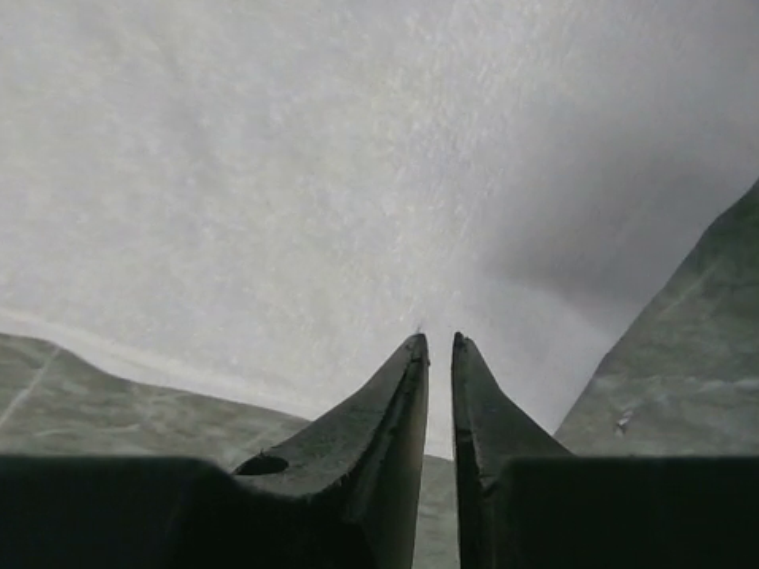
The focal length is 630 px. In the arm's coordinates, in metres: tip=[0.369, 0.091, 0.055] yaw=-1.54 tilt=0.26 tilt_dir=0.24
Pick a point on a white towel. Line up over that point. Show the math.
White towel: at (265, 137)
Spot straight below the gripper: (451, 257)
Offset right in the image ≈ -0.047 m
Offset up in the image ≈ 0.037 m
Image right, in the arm's axes = (cos(yaw), sin(yaw)) = (cos(-1.54), sin(-1.54)) = (0.031, -1.000)
Image up, in the arm's axes = (-sin(yaw), cos(yaw)) = (1.000, 0.031)
Move = offset right × image right + offset up × image up = -0.047 × (0.031, -1.000) + 0.037 × (1.000, 0.031) = (0.036, 0.048) m
Goal = tip + move = (0.369, 0.091) + (0.036, 0.048) = (0.405, 0.139) m
Length of the move = √(0.036² + 0.048²) = 0.060 m
Lined up already (within 0.02 m)? 0.060 ≥ 0.02, so no
